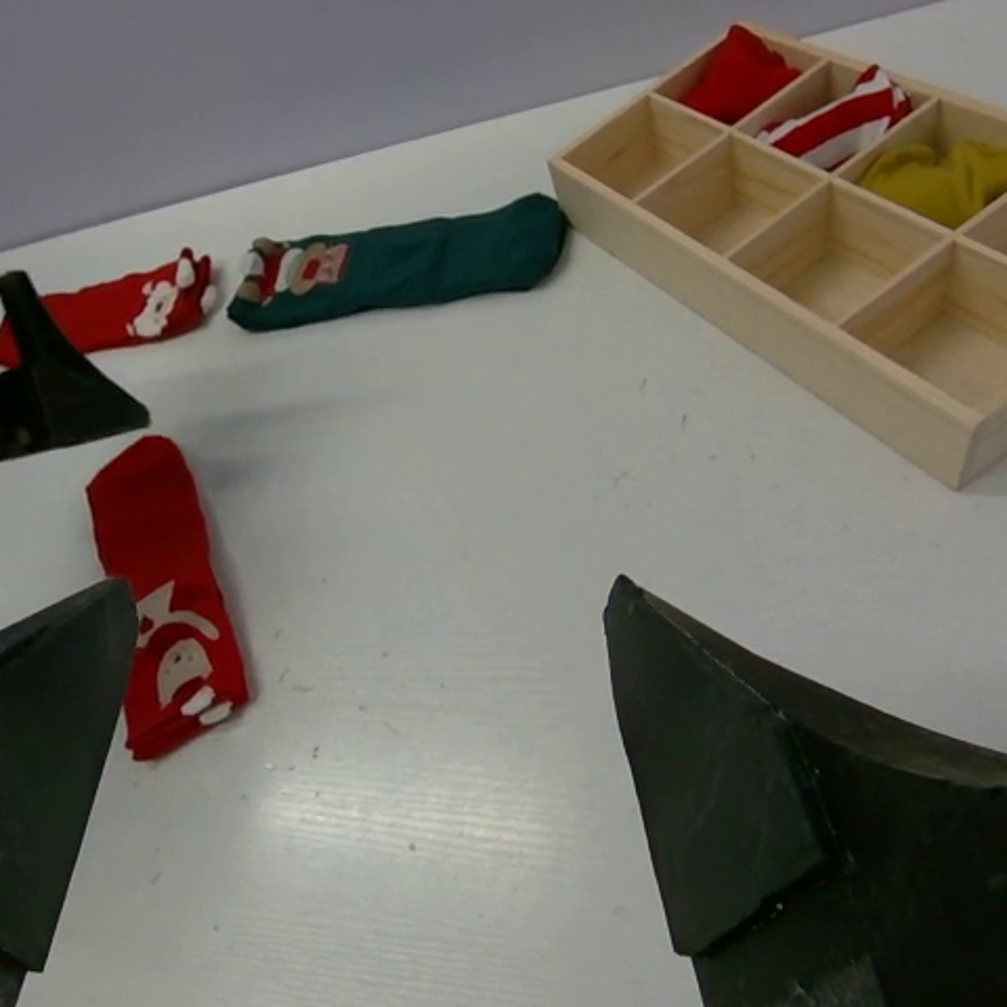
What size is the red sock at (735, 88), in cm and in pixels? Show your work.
Real size ≈ 5.3 cm
Opposite edges: (714, 118), (767, 47)
Apparent size = sqrt((767 - 714)^2 + (118 - 47)^2) = 89 px
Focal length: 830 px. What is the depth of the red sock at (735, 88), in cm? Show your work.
Distance = focal length * real size / apparent size = 830 * 5.3 / 89 = 49.4 cm
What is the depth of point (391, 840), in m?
0.403
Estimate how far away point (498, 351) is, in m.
0.540
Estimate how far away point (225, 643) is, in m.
0.488
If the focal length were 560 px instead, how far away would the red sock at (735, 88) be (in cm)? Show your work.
Distance = focal length * real size / apparent size = 560 * 5.3 / 89 = 33.3 cm
